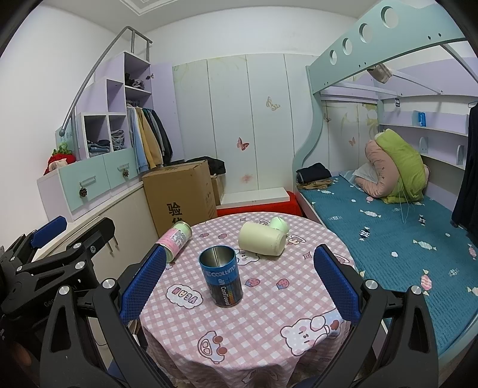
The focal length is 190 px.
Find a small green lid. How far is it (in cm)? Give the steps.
Pixel: (279, 223)
Edge pixels: (270, 220), (289, 228)
Size in pixels = √((289 − 270)² + (228 − 220)²) = 21 px
Physical size ≈ 5.9 cm
Depth = focal length × physical size / size in pixels = 190 × 5.9 / 21 = 53.4 cm
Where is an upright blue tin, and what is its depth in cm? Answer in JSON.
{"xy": [221, 279], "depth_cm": 28.8}
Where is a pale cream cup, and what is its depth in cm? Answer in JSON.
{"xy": [261, 242], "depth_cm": 43.3}
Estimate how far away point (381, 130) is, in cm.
155.2
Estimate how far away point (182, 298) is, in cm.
34.4
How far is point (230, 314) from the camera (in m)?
0.30
